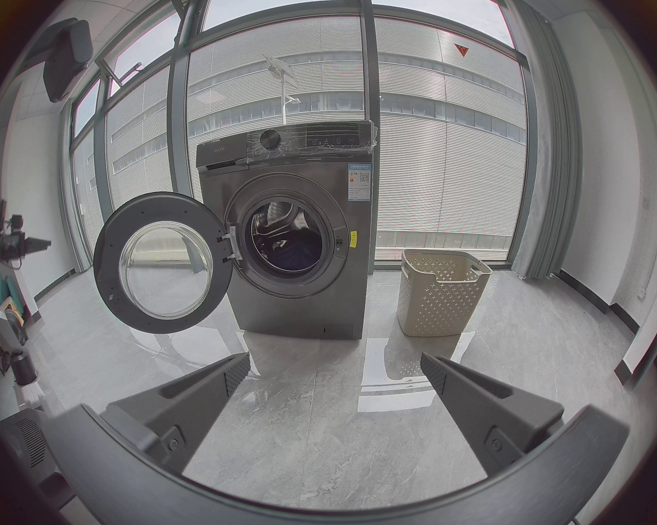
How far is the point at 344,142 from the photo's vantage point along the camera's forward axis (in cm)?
45.9

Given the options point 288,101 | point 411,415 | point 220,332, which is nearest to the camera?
point 411,415

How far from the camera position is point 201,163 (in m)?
0.50

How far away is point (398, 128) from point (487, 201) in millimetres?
915

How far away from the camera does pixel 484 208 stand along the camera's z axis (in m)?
1.17

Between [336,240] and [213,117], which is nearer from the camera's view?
[336,240]

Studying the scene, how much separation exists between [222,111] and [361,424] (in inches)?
76.85

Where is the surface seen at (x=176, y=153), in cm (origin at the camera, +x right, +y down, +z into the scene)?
(-117.8, -84.6, 104.4)

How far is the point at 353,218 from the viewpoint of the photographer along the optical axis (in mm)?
557

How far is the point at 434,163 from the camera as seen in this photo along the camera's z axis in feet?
3.50

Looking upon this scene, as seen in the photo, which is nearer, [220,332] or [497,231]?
[220,332]

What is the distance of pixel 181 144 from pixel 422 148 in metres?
1.80

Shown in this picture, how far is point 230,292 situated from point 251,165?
0.52 meters

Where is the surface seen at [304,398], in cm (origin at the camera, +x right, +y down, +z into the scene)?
(-8.6, 47.5, 55.5)

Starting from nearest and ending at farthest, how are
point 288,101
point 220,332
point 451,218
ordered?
1. point 220,332
2. point 288,101
3. point 451,218

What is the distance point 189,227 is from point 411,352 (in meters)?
0.96

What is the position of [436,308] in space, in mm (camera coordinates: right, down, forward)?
(455, 192, 695)

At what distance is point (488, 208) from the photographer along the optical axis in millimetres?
1170

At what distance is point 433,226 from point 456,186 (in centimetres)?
35.2

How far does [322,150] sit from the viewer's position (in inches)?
18.47

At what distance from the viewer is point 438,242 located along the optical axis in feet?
4.43

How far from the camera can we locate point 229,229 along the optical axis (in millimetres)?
616

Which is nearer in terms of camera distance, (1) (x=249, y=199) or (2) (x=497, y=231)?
(1) (x=249, y=199)
